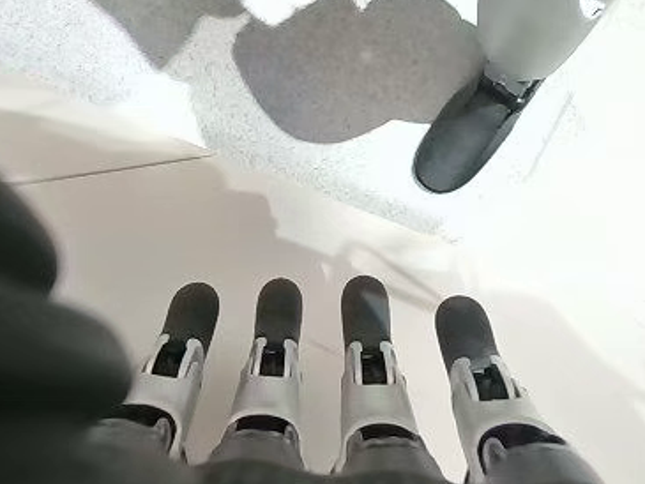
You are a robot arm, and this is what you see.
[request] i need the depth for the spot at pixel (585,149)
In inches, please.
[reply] 21.7 inches
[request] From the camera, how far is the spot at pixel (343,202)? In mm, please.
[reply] 566 millimetres
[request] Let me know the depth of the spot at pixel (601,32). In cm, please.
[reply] 53.3 centimetres
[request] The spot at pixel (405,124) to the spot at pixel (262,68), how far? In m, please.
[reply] 0.154 metres
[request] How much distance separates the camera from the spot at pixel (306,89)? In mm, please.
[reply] 550 millimetres
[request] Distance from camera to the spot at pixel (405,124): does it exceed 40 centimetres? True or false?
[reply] True
